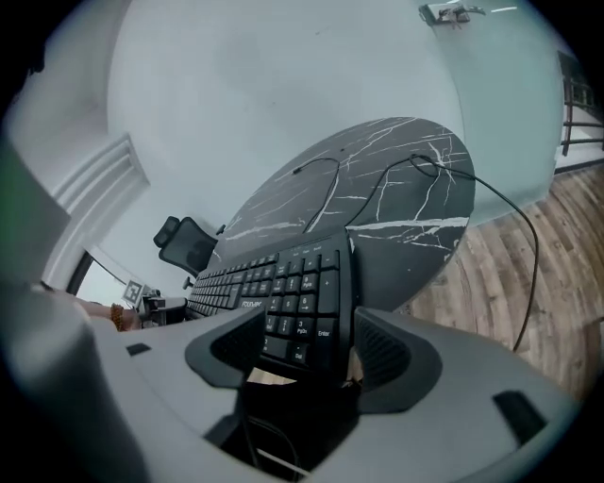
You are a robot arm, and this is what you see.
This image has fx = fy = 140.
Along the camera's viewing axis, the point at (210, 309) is 15.5 centimeters out.
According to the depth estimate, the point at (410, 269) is 10.1 centimeters from the camera.
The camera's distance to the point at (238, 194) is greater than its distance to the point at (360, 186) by 83.3 centimeters.
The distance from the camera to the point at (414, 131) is 22.1 centimeters.
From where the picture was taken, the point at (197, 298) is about 19.9 centimeters away.
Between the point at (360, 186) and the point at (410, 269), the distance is 15.9 centimeters.
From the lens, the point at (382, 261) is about 12.1 centimeters away.
